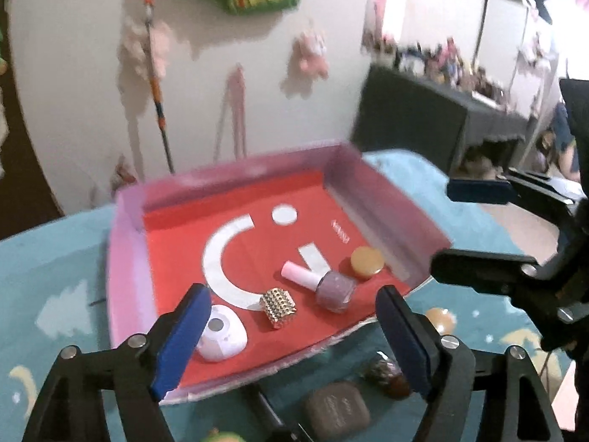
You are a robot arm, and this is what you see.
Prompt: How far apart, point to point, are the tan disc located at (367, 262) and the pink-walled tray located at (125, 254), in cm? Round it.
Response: approx. 26cm

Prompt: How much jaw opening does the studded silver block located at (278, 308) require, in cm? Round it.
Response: approx. 3cm

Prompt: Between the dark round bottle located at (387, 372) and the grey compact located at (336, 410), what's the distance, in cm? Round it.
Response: approx. 5cm

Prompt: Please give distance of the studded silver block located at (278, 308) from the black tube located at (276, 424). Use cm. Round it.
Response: approx. 10cm

